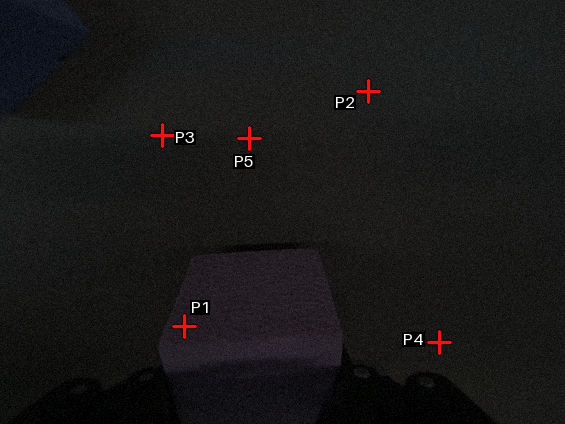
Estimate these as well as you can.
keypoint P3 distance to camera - 16.4 centimetres
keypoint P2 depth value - 15.6 centimetres
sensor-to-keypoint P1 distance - 11.0 centimetres
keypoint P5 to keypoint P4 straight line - 15.4 centimetres
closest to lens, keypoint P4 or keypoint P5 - Keypoint P5
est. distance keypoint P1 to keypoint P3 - 9.5 centimetres
